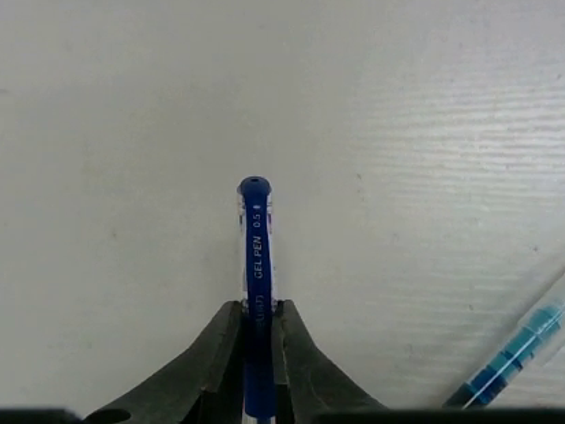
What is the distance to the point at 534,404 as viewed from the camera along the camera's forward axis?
6.94 inches

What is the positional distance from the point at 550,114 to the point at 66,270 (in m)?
0.189

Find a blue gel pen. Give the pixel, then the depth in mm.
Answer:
(257, 253), 139 mm

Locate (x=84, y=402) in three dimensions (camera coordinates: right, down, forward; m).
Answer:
(-0.077, 0.074, 0.205)

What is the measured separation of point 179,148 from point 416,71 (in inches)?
3.64

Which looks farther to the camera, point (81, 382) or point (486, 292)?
point (81, 382)

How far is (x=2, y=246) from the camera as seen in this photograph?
22.0cm

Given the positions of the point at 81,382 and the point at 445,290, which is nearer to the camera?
the point at 445,290

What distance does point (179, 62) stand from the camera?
215 millimetres

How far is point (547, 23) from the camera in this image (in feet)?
0.627

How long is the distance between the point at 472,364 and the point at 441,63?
0.348 ft

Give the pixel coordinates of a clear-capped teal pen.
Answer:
[538,328]

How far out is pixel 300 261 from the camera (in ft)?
0.644

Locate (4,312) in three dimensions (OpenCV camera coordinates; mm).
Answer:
(-113, 41, 216)

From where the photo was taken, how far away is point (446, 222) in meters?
0.189

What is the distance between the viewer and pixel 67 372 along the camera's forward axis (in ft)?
0.682

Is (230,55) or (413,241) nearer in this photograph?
(413,241)

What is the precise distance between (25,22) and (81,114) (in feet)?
0.164

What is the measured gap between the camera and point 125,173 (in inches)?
8.40
